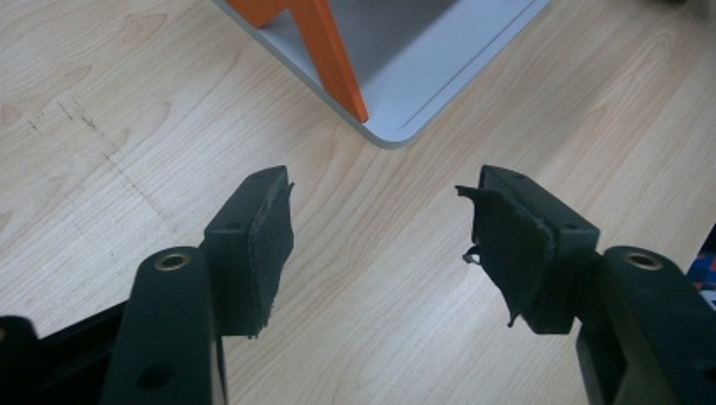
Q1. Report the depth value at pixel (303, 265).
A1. approx. 0.234 metres

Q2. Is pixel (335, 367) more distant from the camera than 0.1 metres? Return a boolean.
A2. true

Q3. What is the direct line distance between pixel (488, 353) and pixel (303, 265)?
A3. approx. 0.131 metres

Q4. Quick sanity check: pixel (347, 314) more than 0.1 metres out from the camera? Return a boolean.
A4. true

